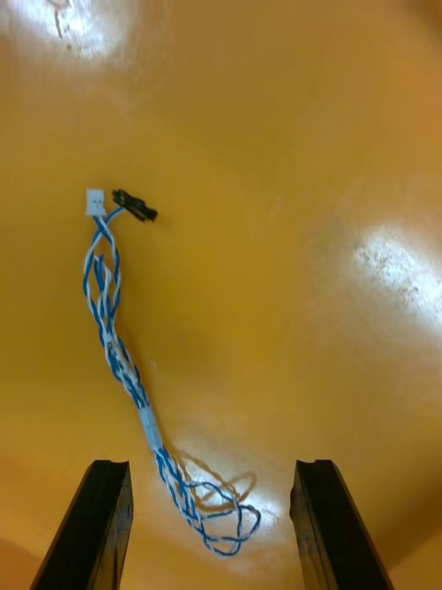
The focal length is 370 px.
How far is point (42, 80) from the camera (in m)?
0.11
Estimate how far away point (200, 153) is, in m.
0.12
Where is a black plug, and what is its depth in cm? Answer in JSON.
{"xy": [133, 206], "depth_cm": 12.0}
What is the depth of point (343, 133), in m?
0.12
